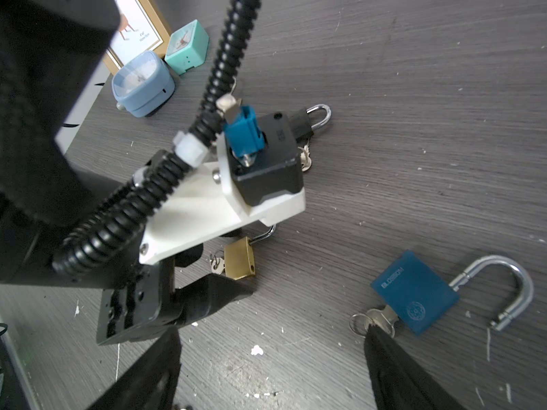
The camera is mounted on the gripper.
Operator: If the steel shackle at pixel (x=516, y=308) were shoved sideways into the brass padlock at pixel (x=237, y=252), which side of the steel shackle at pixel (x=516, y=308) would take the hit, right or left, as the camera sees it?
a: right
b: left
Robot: b
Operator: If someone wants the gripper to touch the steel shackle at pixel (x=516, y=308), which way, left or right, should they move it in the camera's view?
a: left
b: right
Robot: b
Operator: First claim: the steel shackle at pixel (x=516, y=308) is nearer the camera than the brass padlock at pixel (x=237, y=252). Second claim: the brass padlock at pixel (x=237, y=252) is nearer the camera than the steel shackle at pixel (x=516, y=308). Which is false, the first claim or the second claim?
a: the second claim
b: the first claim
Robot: a
